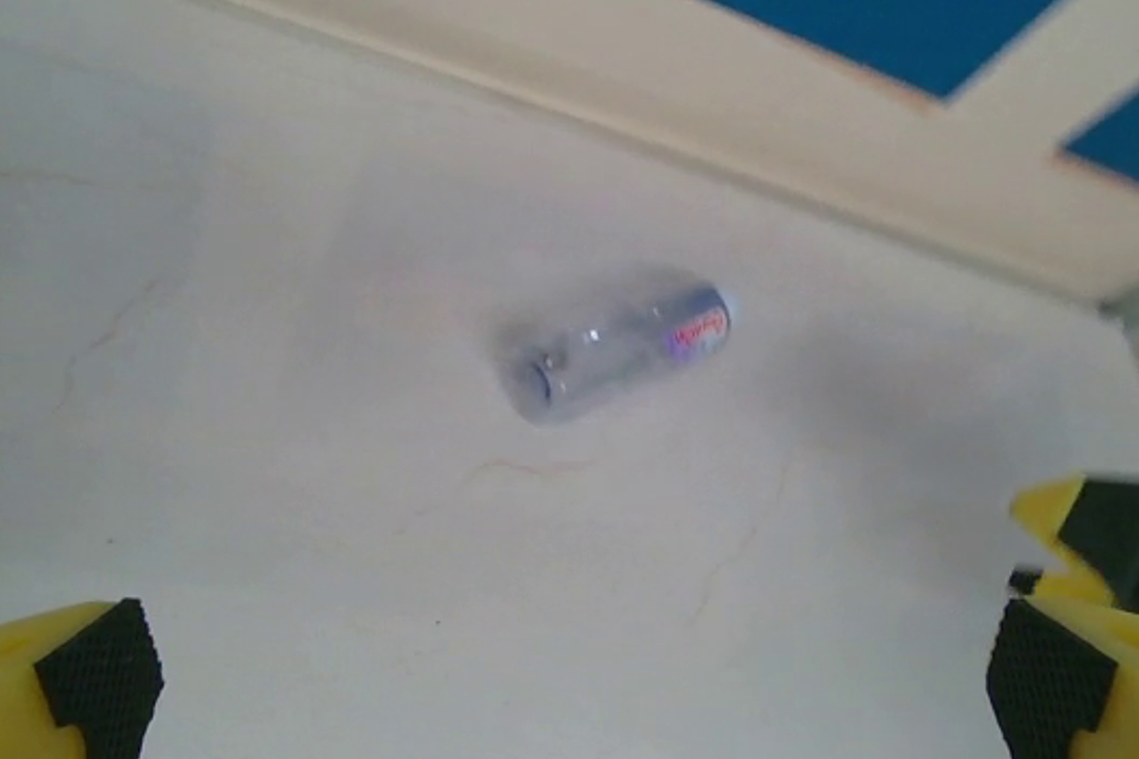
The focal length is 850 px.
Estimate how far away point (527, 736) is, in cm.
42.7
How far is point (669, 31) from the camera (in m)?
0.624
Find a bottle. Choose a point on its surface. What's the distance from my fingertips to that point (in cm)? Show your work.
Where the fingertips would meet: at (567, 642), depth ~ 9.4 cm
Bottle: at (564, 371), depth ~ 51.8 cm
Ahead = object depth - fingertip depth = 51.8 - 9.4 = 42.4 cm
Right of the fingertips ~ 0.5 cm
Down from the fingertips ~ -0.7 cm
Total distance = sqrt(ahead**2 + right**2 + down**2) = sqrt(42.4**2 + 0.5**2 + (-0.7)**2) = 42.4 cm
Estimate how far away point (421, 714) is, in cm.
41.1
